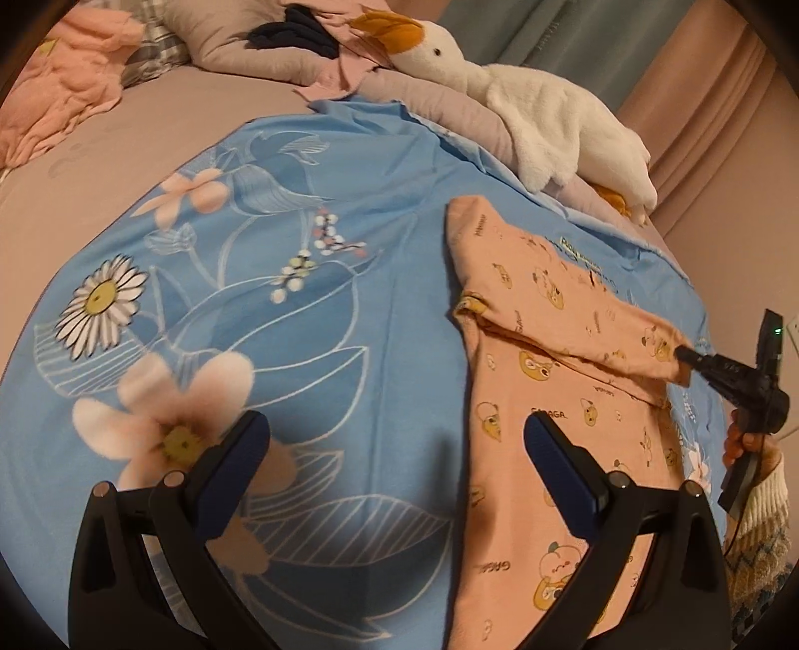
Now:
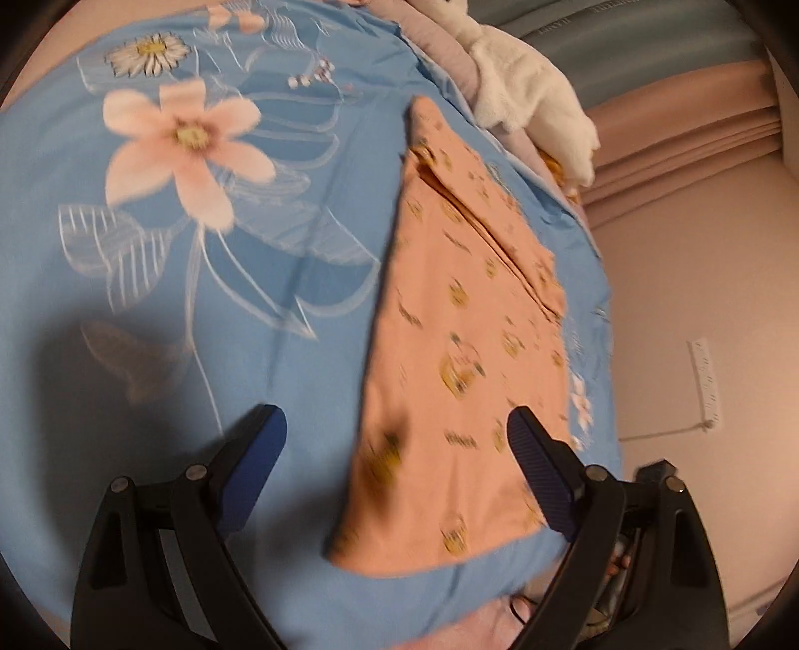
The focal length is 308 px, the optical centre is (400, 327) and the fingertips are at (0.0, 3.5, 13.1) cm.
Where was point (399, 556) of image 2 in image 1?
out of view
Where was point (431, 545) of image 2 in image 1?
out of view
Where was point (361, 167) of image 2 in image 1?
[407, 376]
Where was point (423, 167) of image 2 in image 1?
[485, 322]
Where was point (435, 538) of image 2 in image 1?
out of view
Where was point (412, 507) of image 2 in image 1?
out of view
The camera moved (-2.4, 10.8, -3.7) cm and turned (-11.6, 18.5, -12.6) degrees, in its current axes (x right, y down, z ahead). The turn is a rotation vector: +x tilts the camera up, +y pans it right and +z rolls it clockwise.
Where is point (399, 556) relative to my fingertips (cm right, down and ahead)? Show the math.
Same point in image 1: out of view, so can't triangulate
Depth ≈ 11.3 cm
Right of the camera ≈ -0.1 cm
Down from the camera ≈ 10.5 cm
From the fingertips = (right, down, depth) − fingertips = (-0.1, 10.5, 11.3) − (0.0, 3.5, 13.1) = (-0.1, 7.0, -1.8) cm
Is that point where the fingertips would close? no
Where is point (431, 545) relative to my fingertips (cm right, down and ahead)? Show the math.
Same point in image 1: out of view, so can't triangulate
Depth ≈ 12.9 cm
Right of the camera ≈ 1.6 cm
Down from the camera ≈ 11.2 cm
From the fingertips = (right, down, depth) − fingertips = (1.6, 11.2, 12.9) − (0.0, 3.5, 13.1) = (1.6, 7.7, -0.2) cm
Is that point where the fingertips would close? no
